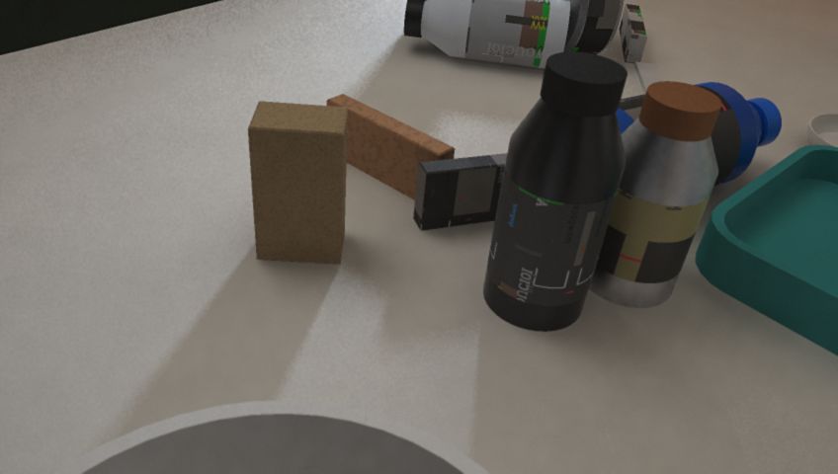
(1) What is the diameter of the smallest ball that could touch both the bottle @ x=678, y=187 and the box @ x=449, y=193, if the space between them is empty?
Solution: Around 4.0 centimeters.
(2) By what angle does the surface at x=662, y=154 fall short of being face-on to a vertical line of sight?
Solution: Around 62 deg.
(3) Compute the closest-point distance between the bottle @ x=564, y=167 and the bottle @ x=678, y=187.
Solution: Around 0.6 centimeters.
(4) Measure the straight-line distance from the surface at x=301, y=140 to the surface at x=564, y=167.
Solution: Around 10.9 centimeters.
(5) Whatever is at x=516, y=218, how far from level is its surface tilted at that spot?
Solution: Around 90 deg.
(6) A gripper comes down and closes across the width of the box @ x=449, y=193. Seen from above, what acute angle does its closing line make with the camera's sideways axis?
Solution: Around 67 deg.
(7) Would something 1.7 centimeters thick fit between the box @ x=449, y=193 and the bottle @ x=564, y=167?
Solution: Yes.
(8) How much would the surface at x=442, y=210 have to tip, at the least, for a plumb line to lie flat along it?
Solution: Around 0 deg.
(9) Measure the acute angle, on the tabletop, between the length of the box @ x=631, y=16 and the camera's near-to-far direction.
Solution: Around 7 deg.
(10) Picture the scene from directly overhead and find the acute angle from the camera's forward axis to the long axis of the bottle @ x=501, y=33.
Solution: Around 86 deg.
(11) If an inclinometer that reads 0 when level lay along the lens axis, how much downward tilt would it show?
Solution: Around 36 deg.
